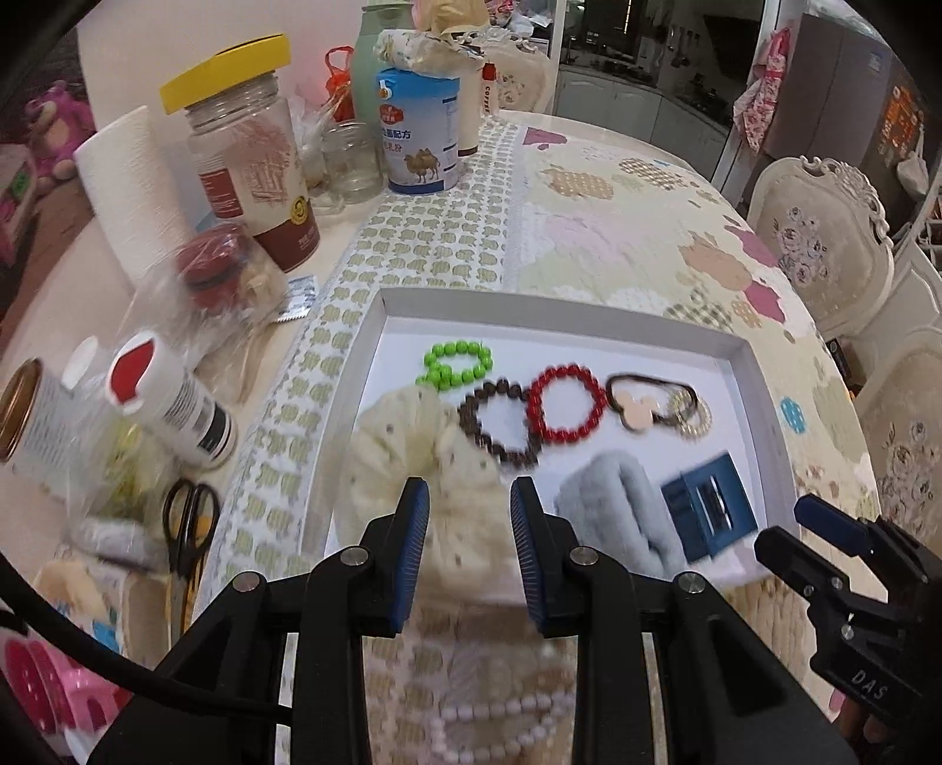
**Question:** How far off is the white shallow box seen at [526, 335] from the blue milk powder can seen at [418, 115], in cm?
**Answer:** 29.3

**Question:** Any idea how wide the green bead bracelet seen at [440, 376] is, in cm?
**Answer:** 4.9

